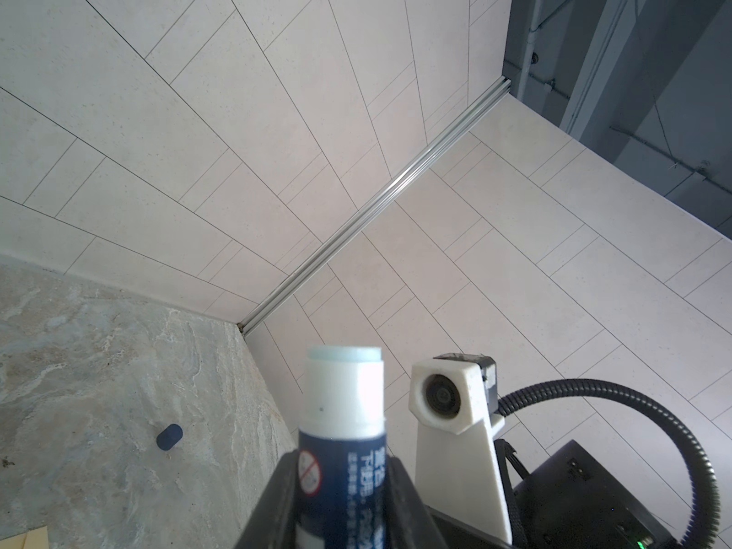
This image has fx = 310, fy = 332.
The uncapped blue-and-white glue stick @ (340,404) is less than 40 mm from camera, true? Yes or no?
no
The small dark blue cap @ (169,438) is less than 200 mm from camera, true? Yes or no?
no
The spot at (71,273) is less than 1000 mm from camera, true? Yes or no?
yes
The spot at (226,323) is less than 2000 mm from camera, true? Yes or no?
yes
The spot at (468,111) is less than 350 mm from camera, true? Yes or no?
no
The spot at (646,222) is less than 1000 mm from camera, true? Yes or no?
yes
